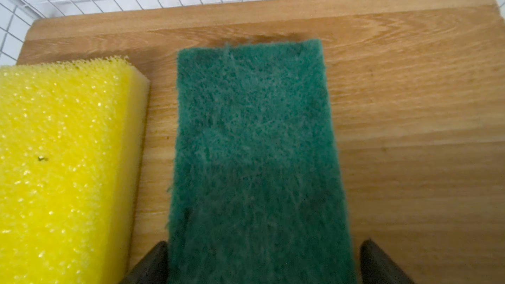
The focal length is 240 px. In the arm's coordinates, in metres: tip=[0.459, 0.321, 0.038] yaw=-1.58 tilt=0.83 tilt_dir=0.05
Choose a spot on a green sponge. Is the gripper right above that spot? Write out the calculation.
Green sponge: pixel (261, 262)
Spot straight below the gripper: (263, 252)
Offset right in the picture ≈ 0.000 m
Offset up in the picture ≈ -0.001 m
Picture right, in the arm's axes = (cos(yaw), sin(yaw)) = (cos(-1.58), sin(-1.58)) = (-0.009, -1.000)
Picture up, in the arm's axes = (-sin(yaw), cos(yaw)) = (1.000, -0.009)
Move = offset right · picture right + offset up · picture up = 0.000 · (-0.009, -1.000) + (-0.001) · (1.000, -0.009) = (-0.001, 0.000) m
Target = tip + move = (0.459, 0.321) + (-0.001, 0.000) = (0.458, 0.321) m
Distance to move = √((-0.001)² + 0.000²) = 0.001 m
Lined up (within 0.02 m)? 0.001 < 0.02, so yes
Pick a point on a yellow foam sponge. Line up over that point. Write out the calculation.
Yellow foam sponge: pixel (31, 229)
Spot straight below the gripper: (263, 252)
Offset right in the picture ≈ -0.088 m
Offset up in the picture ≈ 0.009 m
Picture right, in the arm's axes = (cos(yaw), sin(yaw)) = (cos(-1.58), sin(-1.58)) = (-0.009, -1.000)
Picture up, in the arm's axes = (-sin(yaw), cos(yaw)) = (1.000, -0.009)
Move = offset right · picture right + offset up · picture up = -0.088 · (-0.009, -1.000) + 0.009 · (1.000, -0.009) = (0.010, 0.088) m
Target = tip + move = (0.459, 0.321) + (0.010, 0.088) = (0.469, 0.409) m
Distance to move = √(0.010² + 0.088²) = 0.089 m
Already lined up (within 0.02 m)? 0.089 ≥ 0.02, so no
